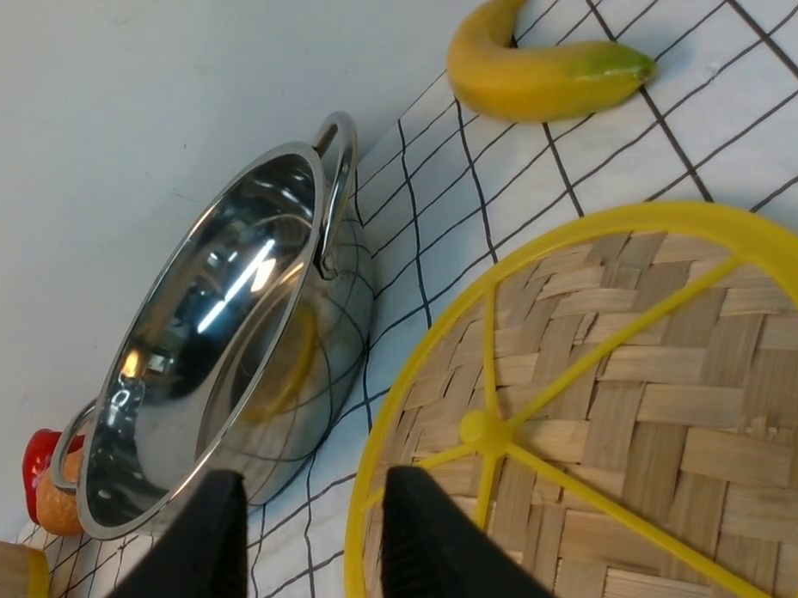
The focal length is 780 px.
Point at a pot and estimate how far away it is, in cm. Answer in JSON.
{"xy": [236, 363], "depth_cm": 58.5}
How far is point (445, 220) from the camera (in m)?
0.441
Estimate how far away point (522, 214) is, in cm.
38.5
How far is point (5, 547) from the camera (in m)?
0.645
